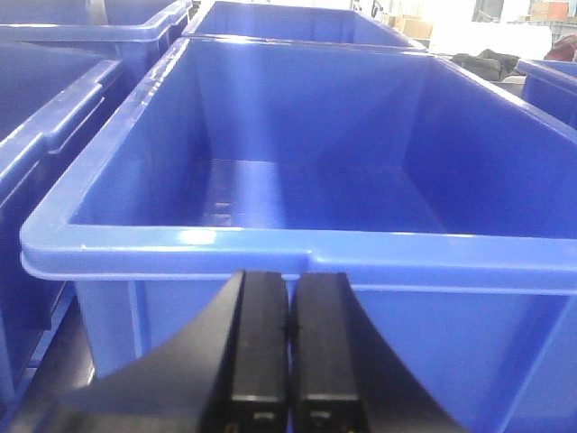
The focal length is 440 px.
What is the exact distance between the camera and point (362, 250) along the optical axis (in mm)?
188

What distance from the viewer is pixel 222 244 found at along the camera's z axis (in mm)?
183

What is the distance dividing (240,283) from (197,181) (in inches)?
19.00

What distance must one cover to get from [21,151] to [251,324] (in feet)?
0.720

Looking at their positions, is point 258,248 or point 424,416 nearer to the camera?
point 424,416

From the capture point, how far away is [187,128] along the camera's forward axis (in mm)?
525

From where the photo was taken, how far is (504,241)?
20.2 centimetres

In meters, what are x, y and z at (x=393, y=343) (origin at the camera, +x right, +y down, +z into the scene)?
(0.057, 0.073, 0.221)

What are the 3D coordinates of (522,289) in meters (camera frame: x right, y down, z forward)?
(0.106, 0.041, 0.195)

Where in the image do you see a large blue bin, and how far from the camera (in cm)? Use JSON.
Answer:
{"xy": [297, 257], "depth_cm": 18.5}

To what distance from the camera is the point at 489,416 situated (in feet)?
0.841

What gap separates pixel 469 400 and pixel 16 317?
0.266 metres

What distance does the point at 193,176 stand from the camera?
57.2 cm

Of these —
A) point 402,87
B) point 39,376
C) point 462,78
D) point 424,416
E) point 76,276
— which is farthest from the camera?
point 402,87

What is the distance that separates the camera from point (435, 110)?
0.578 meters

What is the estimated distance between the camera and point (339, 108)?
2.069 ft

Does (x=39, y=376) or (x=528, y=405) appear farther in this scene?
(x=39, y=376)

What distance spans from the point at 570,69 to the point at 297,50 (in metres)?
0.396
